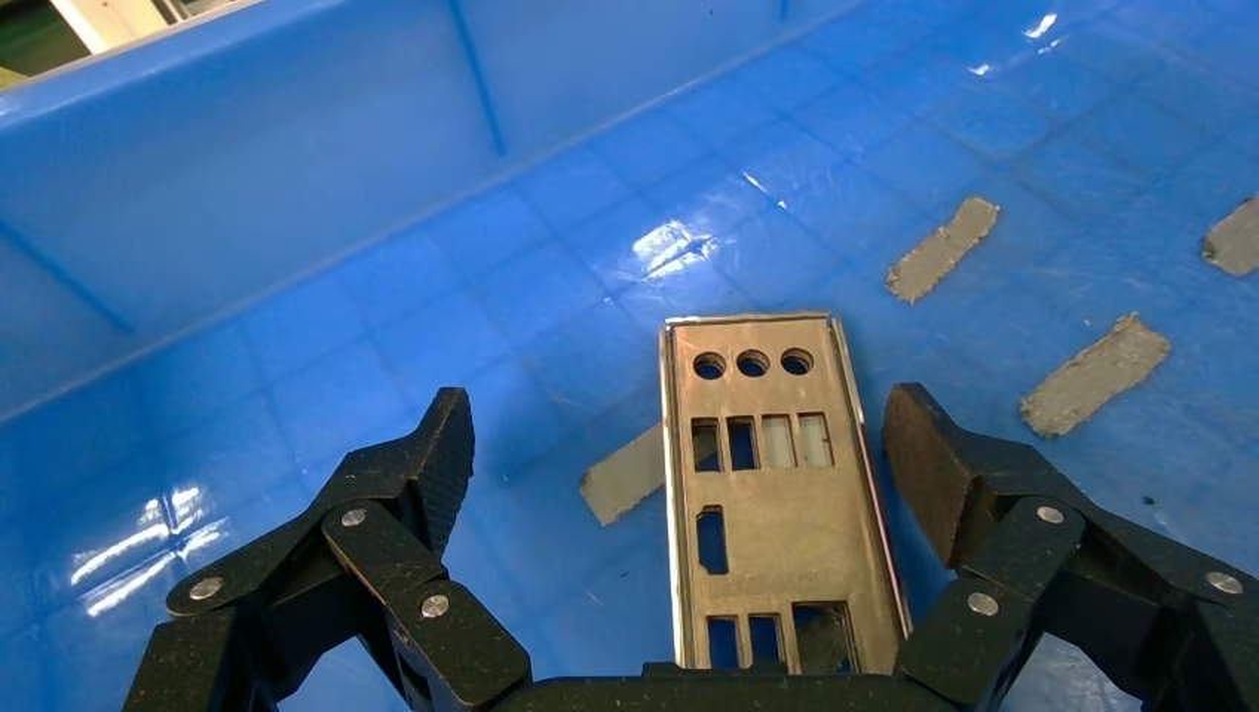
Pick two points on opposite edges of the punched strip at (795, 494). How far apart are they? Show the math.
Actual size ≈ 5.0 cm
Opposite edges: (667, 501), (875, 490)
Size in pixels = √((875 - 667)² + (501 - 490)²) = 208 px
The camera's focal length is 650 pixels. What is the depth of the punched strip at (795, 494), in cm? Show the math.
Distance from the camera = focal length × actual size / size in pixels = 650 × 5.0 / 208 = 15.6 cm
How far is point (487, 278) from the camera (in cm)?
20.7
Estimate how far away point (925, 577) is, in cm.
14.8
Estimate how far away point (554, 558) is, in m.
0.156
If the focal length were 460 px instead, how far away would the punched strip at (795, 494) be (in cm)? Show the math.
Distance from the camera = focal length × actual size / size in pixels = 460 × 5.0 / 208 = 11.1 cm
